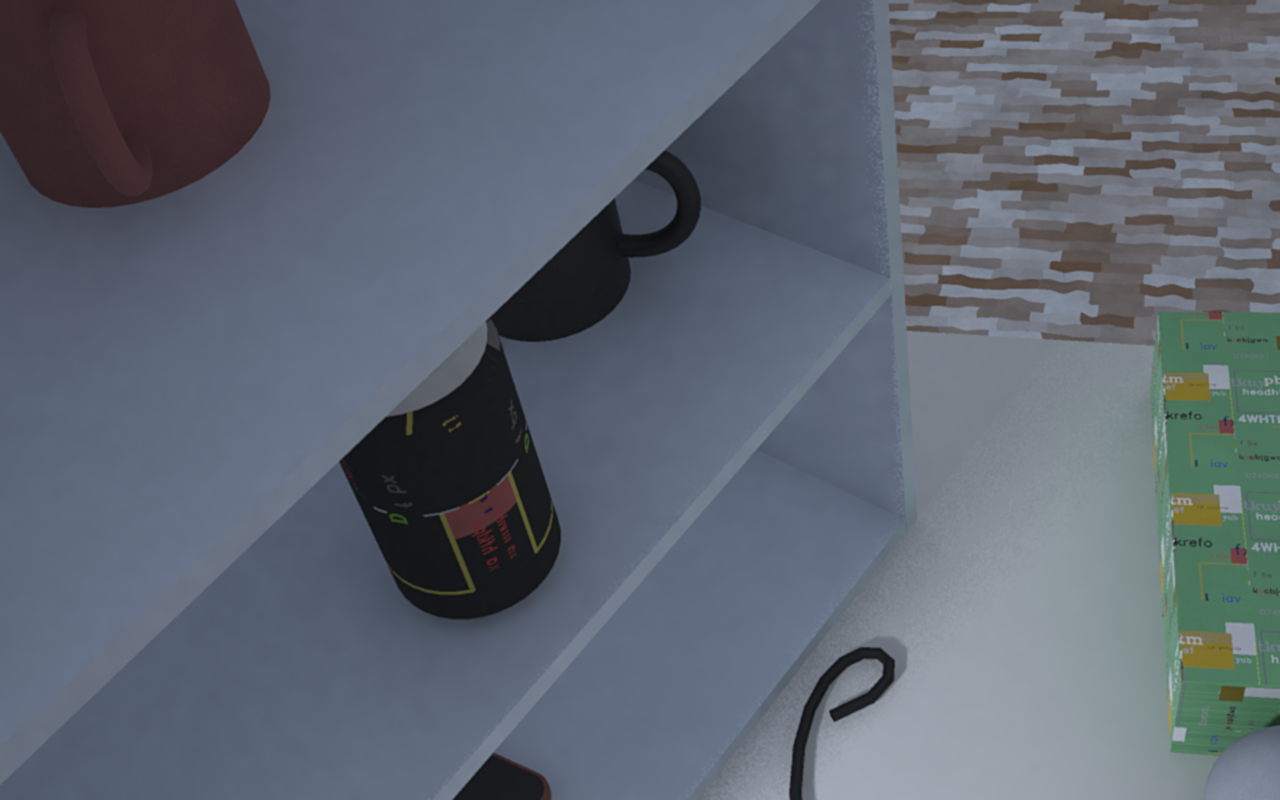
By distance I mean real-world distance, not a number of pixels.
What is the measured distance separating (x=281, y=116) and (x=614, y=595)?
203 millimetres

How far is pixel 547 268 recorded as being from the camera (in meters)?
0.635

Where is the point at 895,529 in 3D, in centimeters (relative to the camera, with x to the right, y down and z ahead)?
(12.4, 6.3, 77.2)

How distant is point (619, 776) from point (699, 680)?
59mm

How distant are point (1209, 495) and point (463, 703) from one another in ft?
1.152

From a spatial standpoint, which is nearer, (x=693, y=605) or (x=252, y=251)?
(x=252, y=251)

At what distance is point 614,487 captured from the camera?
604mm

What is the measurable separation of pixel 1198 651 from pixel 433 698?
31.5cm

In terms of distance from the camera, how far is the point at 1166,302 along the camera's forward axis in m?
2.106

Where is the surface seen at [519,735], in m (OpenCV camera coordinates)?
(-0.055, 0.154, 0.728)

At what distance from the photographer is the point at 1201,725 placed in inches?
26.01

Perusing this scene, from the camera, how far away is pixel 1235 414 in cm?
72.6

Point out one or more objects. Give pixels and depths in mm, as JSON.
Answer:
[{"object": "mug", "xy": [151, 85], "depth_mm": 476}]

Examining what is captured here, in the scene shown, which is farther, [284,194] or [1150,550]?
[1150,550]

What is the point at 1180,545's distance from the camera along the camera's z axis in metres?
0.683

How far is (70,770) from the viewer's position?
0.558 metres

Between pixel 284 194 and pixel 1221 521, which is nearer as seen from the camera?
pixel 284 194

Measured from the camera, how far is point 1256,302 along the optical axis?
6.824ft
